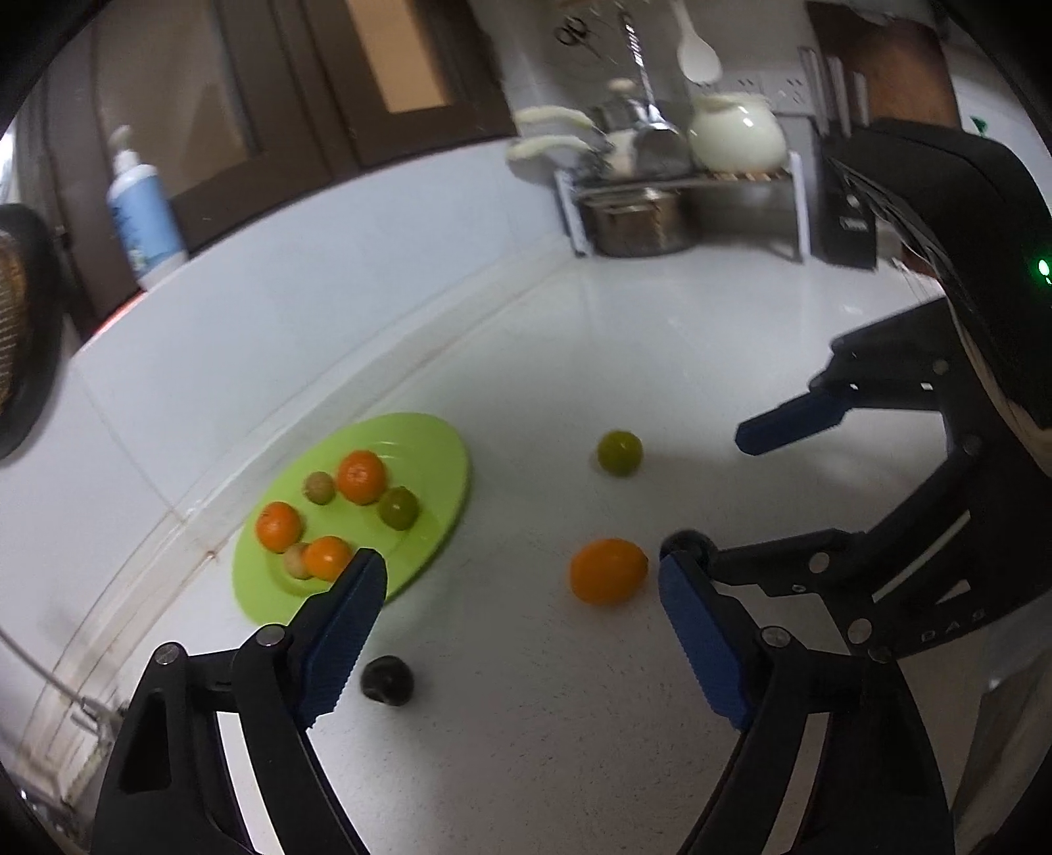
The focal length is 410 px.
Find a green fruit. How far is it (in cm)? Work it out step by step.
Location: (619, 452)
Edges: (609, 473), (630, 432)
Span in the image = sqrt((630 - 609)^2 + (473 - 432)^2) = 46 px
Real span: about 2.8 cm
Depth = focal length * real span / span in the image = 410 * 2.8 / 46 = 25.0 cm
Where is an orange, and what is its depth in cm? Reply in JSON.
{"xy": [608, 571], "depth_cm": 17.3}
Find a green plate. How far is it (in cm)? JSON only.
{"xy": [421, 449], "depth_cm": 31.5}
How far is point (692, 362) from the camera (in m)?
0.325
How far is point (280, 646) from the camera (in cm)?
6.5
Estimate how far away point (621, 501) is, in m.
0.236
